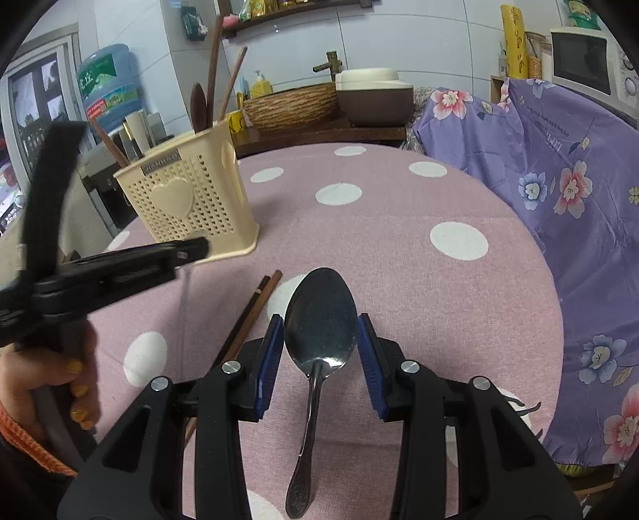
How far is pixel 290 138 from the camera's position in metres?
0.716

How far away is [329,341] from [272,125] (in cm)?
82.8

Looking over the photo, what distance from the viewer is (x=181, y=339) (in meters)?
0.210

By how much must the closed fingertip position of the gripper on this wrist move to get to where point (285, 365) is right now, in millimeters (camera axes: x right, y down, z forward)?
(-28, 47, 50)

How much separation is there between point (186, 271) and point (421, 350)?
0.286 metres

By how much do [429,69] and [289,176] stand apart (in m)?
0.939

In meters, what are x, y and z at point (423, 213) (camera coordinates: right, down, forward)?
(0.133, -0.058, 0.294)

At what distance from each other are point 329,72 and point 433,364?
1184 millimetres

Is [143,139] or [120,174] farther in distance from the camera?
[143,139]

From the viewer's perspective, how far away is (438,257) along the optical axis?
23.5 cm

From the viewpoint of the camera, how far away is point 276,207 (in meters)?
0.366

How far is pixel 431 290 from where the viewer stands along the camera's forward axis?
20.7 cm

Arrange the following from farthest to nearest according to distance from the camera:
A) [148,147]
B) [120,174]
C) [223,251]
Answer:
1. [148,147]
2. [223,251]
3. [120,174]

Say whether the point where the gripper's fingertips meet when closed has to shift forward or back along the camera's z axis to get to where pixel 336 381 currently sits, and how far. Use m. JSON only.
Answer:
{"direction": "forward", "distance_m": 0.034}

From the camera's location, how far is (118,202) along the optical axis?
80.5cm

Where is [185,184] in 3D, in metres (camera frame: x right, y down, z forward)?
(-0.140, -0.077, 0.220)

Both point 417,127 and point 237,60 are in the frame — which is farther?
point 417,127

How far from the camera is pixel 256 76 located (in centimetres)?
93.3

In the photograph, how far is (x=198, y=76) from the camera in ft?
2.455

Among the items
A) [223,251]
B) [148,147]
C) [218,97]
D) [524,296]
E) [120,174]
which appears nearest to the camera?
[524,296]

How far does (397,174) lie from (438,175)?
0.072m

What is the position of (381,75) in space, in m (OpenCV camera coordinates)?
(0.166, -0.497, 0.518)

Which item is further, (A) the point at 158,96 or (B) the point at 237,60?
(A) the point at 158,96

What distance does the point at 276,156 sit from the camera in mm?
559

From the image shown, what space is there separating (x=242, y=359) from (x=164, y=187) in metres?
0.221

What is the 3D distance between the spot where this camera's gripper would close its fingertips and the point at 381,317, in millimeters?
86

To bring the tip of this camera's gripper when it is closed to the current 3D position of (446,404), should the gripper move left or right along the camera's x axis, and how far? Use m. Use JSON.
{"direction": "right", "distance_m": 0.039}
